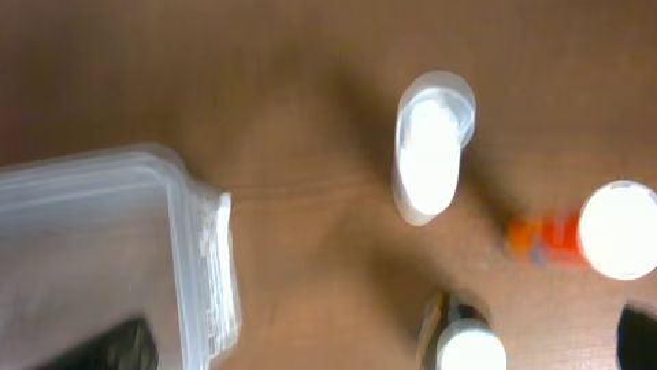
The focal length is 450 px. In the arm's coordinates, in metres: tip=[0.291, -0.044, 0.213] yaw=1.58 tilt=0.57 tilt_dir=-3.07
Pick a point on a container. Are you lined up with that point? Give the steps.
Container: pixel (81, 240)
Spot straight below the gripper: (382, 271)
Offset right in the picture ≈ -0.223 m
Offset up in the picture ≈ 0.020 m
Picture right, in the arm's axes = (cos(yaw), sin(yaw)) = (cos(1.58), sin(1.58)) = (-0.009, 1.000)
Picture up, in the arm's axes = (-sin(yaw), cos(yaw)) = (-1.000, -0.009)
Move = offset right * picture right + offset up * picture up = -0.223 * (-0.009, 1.000) + 0.020 * (-1.000, -0.009) = (-0.018, -0.223) m
Target = tip + move = (0.291, -0.044) + (-0.018, -0.223) = (0.273, -0.267) m
Length of the move = sqrt((-0.018)^2 + (-0.223)^2) = 0.224 m
Lined up (within 0.02 m)? 0.224 >= 0.02, so no
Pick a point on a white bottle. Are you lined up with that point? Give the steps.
White bottle: pixel (434, 173)
Spot straight below the gripper: (382, 271)
Offset right in the picture ≈ 0.028 m
Offset up in the picture ≈ 0.055 m
Picture right, in the arm's axes = (cos(yaw), sin(yaw)) = (cos(1.58), sin(1.58)) = (-0.009, 1.000)
Picture up, in the arm's axes = (-sin(yaw), cos(yaw)) = (-1.000, -0.009)
Move = offset right * picture right + offset up * picture up = 0.028 * (-0.009, 1.000) + 0.055 * (-1.000, -0.009) = (-0.055, 0.028) m
Target = tip + move = (0.291, -0.044) + (-0.055, 0.028) = (0.236, -0.016) m
Length of the move = sqrt((-0.055)^2 + 0.028^2) = 0.062 m
Lined up (within 0.02 m)? 0.062 >= 0.02, so no
